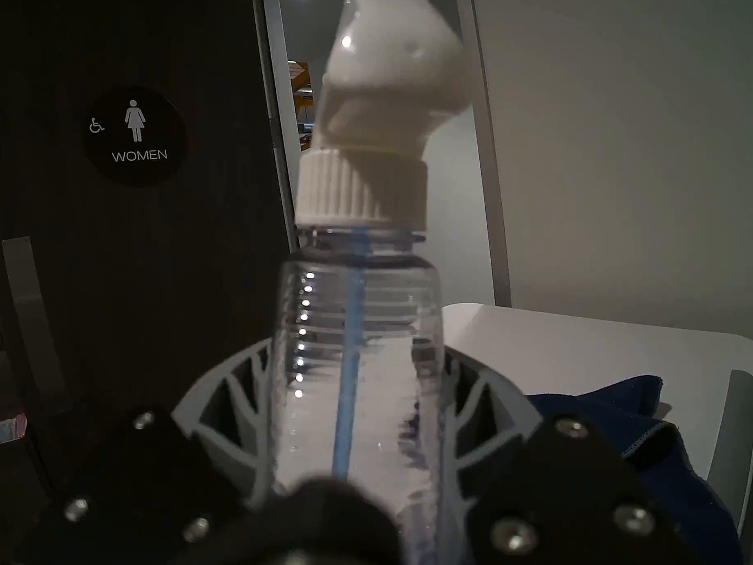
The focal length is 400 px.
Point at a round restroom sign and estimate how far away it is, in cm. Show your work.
Pixel: (133, 133)
Edge pixels: (84, 143), (185, 128)
Span in the image = √((185 - 84)² + (143 - 128)²) = 102 px
Physical span ≈ 29.3 cm
Distance = focal length · physical span / span in the image = 400 · 29.3 / 102 = 114.9 cm
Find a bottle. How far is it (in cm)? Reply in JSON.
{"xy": [362, 395], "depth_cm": 8.9}
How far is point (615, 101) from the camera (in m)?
0.544
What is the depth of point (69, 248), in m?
1.007
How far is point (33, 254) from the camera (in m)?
0.953
